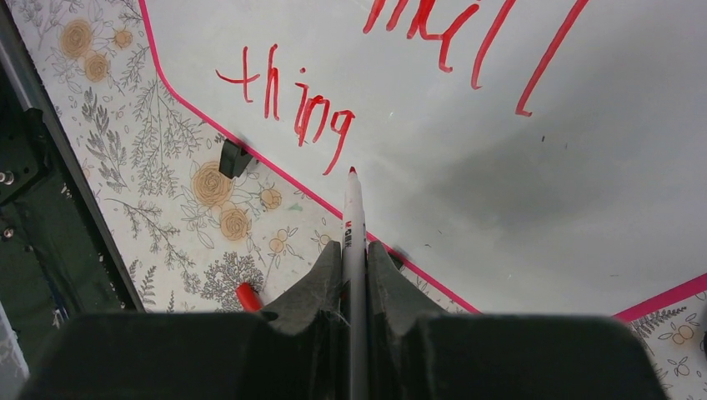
- Point column 372, row 346 — depth (metres)? Roughly is fine.
- approx. 0.09 m
- How far is point column 358, row 365 from me, looking through this camera (metres)? Roughly is fine.
- approx. 0.09 m
- Please compute the straight-line distance between point column 482, row 52 and point column 372, row 346. Measure in metres. Roughly is fine.
- approx. 0.11 m
- Give the depth of point column 304, row 112 relative to the camera. Measure in metres. Roughly is fine.
- approx. 0.22 m
- Does the camera see point column 316, row 112 at a greater distance than point column 482, row 52?
- yep
